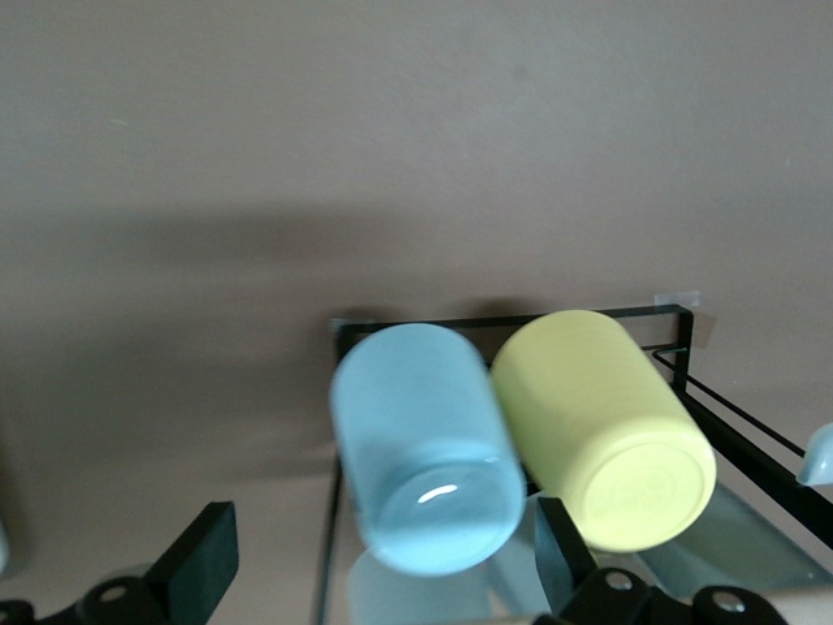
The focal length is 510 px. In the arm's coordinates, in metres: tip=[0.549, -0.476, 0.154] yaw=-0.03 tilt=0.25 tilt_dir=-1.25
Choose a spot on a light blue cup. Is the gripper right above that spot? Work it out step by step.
Light blue cup: pixel (423, 449)
Spot straight below the gripper: (388, 491)
Offset right in the picture ≈ 0.014 m
Offset up in the picture ≈ 0.012 m
Picture right, in the arm's axes = (cos(yaw), sin(yaw)) = (cos(-0.03), sin(-0.03)) = (1.000, -0.030)
Picture up, in the arm's axes = (-sin(yaw), cos(yaw)) = (0.030, 1.000)
Move = offset right · picture right + offset up · picture up = 0.014 · (1.000, -0.030) + 0.012 · (0.030, 1.000) = (0.014, 0.012) m
Goal = tip + move = (0.549, -0.476) + (0.014, 0.012) = (0.563, -0.464) m
Length of the move = √(0.014² + 0.012²) = 0.018 m
Lined up (within 0.02 m)? 0.018 < 0.02, so yes
